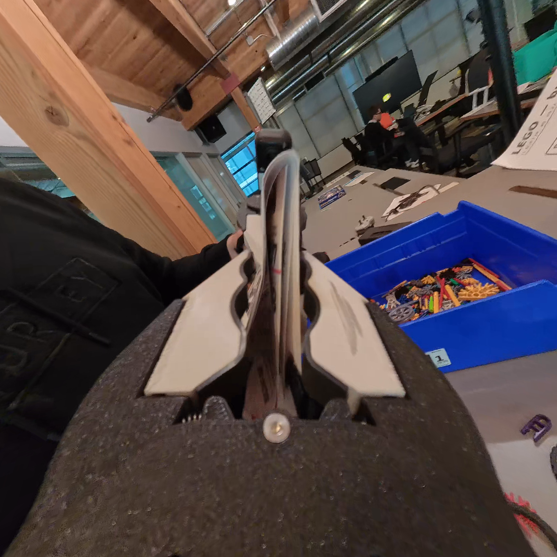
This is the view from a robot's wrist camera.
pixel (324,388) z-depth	2.8 inches.
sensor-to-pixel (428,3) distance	187.1 inches.
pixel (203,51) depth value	125.9 inches.
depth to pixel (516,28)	177.1 inches.
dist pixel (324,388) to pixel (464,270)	16.2 inches.
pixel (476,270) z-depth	14.1 inches.
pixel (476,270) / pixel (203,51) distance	173.5 inches.
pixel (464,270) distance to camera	14.6 inches.
